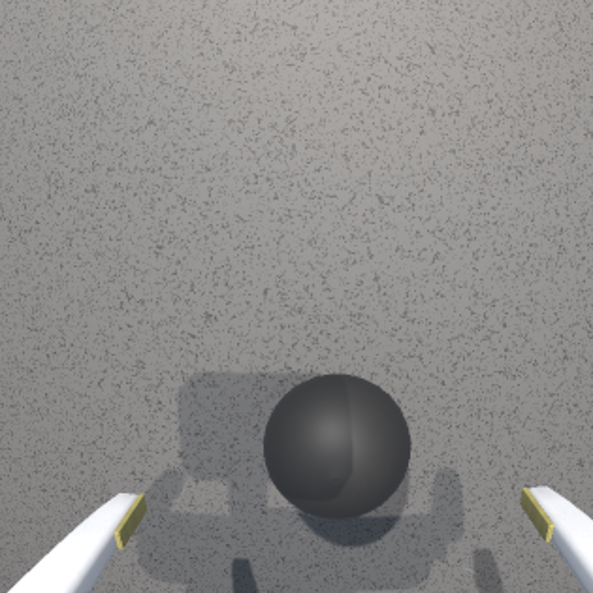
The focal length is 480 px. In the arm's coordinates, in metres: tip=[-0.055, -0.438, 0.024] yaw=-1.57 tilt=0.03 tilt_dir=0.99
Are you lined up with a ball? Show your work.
Ball: at (337, 447)
Going straight down, the gripper lands at: (334, 466)
Gap right in the picture ≈ 0.001 m
Gap up in the picture ≈ 0.006 m
Picture right, in the arm's axes = (cos(yaw), sin(yaw)) = (cos(-1.57), sin(-1.57)) = (0.001, -1.000)
Picture up, in the arm's axes = (-sin(yaw), cos(yaw)) = (1.000, 0.001)
Move = gap right · picture right + gap up · picture up = 0.001 · (0.001, -1.000) + 0.006 · (1.000, 0.001) = (0.006, -0.001) m
Goal = tip + move = (-0.055, -0.438) + (0.006, -0.001) = (-0.049, -0.439) m
Distance to move = √(0.006² + (-0.001)²) = 0.006 m
Lined up (within 0.02 m)? 0.006 < 0.02, so yes
